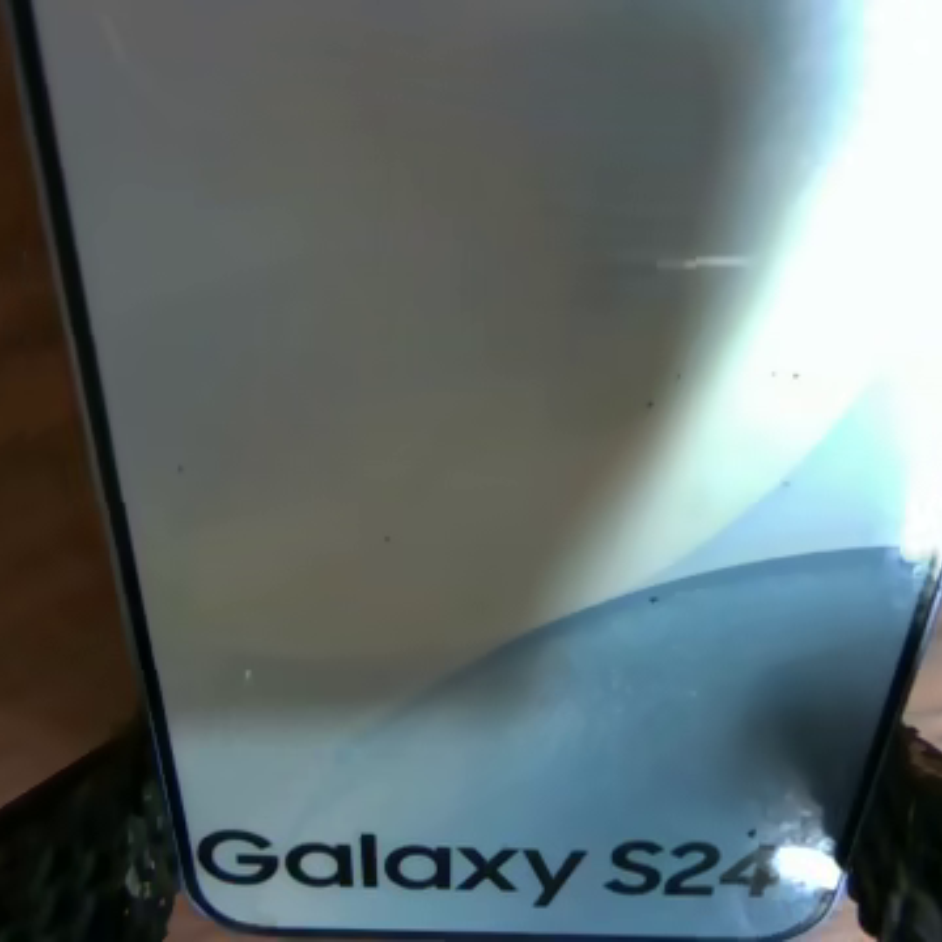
Q: Which way in the onboard image, up or down, gets the tool pointing at the phone at column 529, row 393?
Options: down | up
A: up
Q: Estimate the camera's range to the phone at column 529, row 393.
Options: 0.07 metres | 0.05 metres | 0.02 metres | 0.03 metres
A: 0.07 metres
